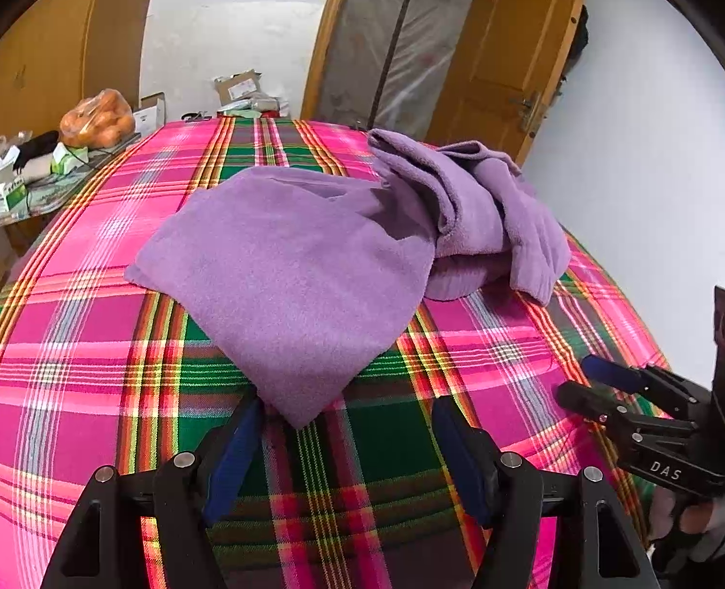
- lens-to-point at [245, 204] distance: 17.8 centimetres.
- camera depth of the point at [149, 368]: 11.3 centimetres.
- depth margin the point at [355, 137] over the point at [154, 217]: 29.7 centimetres.
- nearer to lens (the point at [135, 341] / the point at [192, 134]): The point at [135, 341].
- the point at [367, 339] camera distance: 13.8 centimetres.
